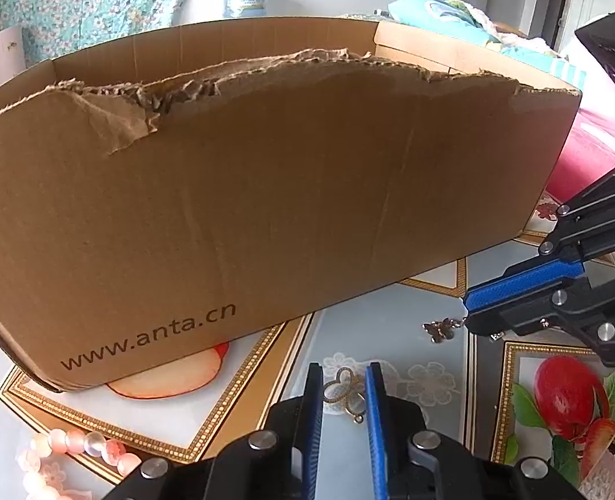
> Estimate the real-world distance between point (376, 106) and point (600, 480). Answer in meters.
About 0.176 m
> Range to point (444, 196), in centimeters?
About 14.3 cm
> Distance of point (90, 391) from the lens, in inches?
About 4.7 in
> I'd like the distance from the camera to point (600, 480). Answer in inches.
About 3.4 in
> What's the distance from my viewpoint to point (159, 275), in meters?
About 0.105 m
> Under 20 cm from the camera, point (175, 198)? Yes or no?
Yes
